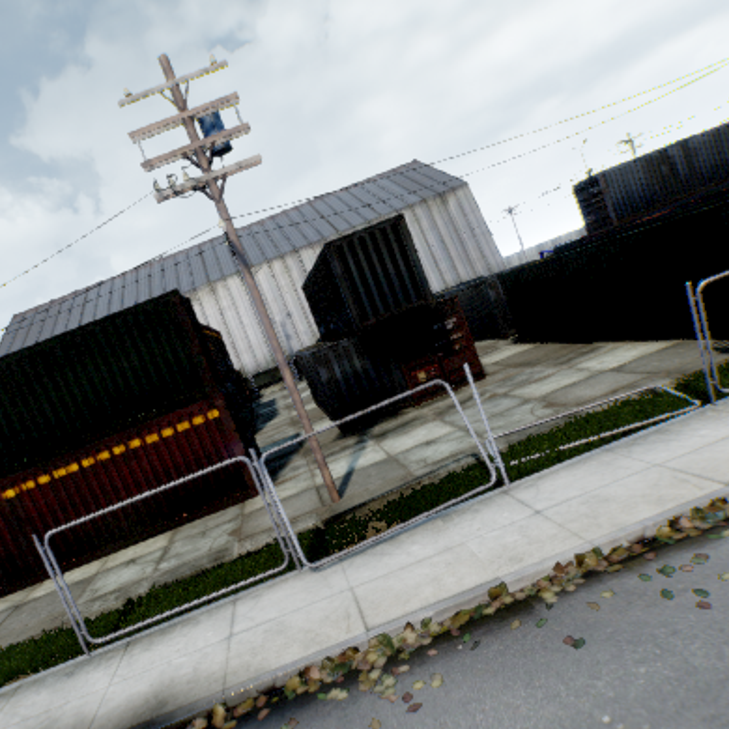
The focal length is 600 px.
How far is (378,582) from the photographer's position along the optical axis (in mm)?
8371

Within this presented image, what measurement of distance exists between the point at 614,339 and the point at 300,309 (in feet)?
127

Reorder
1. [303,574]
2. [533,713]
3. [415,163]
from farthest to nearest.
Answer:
1. [415,163]
2. [303,574]
3. [533,713]

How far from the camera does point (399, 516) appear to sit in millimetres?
11035

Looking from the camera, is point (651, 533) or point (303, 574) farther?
point (303, 574)

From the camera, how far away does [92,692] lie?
787 centimetres

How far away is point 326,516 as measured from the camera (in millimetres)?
12130

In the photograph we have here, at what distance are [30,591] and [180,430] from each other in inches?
225

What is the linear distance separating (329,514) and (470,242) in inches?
1922

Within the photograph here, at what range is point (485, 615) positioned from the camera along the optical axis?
705cm

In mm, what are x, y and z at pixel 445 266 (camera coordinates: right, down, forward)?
(7111, -8873, 57121)

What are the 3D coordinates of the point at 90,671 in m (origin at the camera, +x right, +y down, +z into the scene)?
(-4.25, 4.76, 8.55)

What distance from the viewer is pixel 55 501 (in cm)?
1511

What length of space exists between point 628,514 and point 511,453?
409 centimetres

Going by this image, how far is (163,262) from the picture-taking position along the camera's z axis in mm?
63533

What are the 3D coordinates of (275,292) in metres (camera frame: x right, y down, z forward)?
(-8.51, -6.52, 55.28)

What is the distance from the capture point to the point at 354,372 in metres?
20.4

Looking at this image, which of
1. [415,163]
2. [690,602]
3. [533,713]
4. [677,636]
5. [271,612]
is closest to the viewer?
[533,713]

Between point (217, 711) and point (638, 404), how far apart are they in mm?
9752

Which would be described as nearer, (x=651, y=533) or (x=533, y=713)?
(x=533, y=713)

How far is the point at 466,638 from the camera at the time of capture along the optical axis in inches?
264

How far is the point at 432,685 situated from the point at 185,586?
6.41 m
